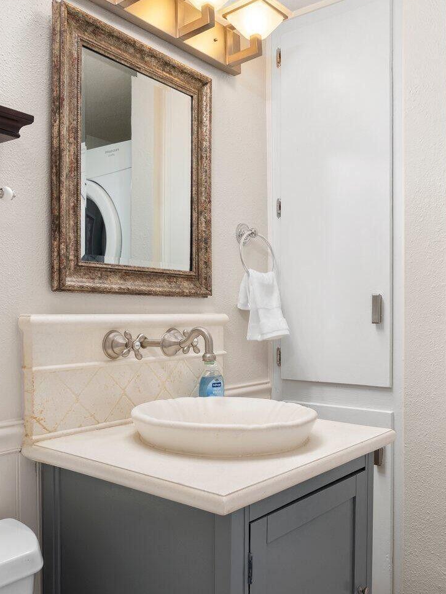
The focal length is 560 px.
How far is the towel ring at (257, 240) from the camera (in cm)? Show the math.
Opposite edges: (248, 225), (258, 271)
Actual size ≈ 15.3 cm
Apparent size = √((258 − 248)² + (271 − 225)²) = 47 px
Distance = focal length × actual size ÷ apparent size = 560 × 15.3 ÷ 47 = 182.3 cm
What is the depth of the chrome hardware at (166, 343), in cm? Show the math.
Opposite edges: (102, 341), (213, 345)
Actual size ≈ 27.3 cm
Apparent size = √((213 − 102)² + (345 − 341)²) = 111 px
Distance = focal length × actual size ÷ apparent size = 560 × 27.3 ÷ 111 = 137.7 cm
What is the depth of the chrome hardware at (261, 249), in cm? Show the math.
Opposite edges: (249, 225), (259, 271)
Actual size ≈ 15.2 cm
Apparent size = √((259 − 249)² + (271 − 225)²) = 47 px
Distance = focal length × actual size ÷ apparent size = 560 × 15.2 ÷ 47 = 181.1 cm
